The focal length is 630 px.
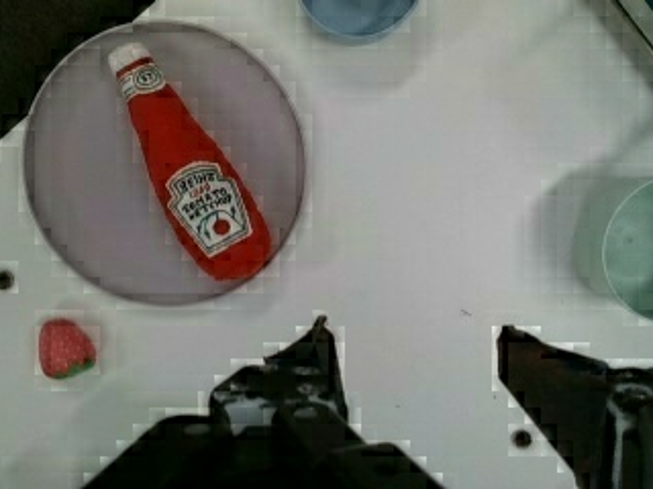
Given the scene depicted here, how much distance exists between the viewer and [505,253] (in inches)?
22.14

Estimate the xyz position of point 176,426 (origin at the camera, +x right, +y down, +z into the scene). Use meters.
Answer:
(-0.025, 0.030, 0.104)

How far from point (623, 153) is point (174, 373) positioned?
17.26 inches

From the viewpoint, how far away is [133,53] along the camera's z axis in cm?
48.9

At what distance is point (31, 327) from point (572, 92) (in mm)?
515

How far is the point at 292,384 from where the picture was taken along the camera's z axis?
0.12 m

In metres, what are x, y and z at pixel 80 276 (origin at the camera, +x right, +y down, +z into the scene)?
(-0.200, 0.026, 0.506)

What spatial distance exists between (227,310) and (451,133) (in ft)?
0.82

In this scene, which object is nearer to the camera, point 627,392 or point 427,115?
point 627,392

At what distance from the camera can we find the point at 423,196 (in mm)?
557

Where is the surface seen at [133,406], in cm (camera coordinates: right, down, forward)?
(-16.8, 14.1, 54.5)

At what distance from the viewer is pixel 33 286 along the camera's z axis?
538 mm

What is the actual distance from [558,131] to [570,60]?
0.06m

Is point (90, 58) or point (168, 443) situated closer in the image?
point (168, 443)

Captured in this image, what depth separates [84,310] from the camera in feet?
1.77

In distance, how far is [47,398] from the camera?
540 millimetres

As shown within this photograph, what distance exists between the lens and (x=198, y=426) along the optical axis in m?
0.10

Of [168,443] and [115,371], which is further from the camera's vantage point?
[115,371]

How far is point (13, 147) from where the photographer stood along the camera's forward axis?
0.54 meters

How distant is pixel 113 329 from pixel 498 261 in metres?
0.34

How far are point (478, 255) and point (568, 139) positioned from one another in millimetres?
130
